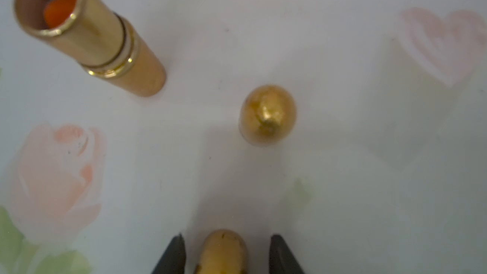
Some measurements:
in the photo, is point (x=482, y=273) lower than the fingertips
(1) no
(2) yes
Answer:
(2) yes
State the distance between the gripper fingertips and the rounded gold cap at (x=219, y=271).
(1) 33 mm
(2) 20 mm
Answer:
(2) 20 mm
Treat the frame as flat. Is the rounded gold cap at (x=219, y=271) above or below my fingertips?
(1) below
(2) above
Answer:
(1) below
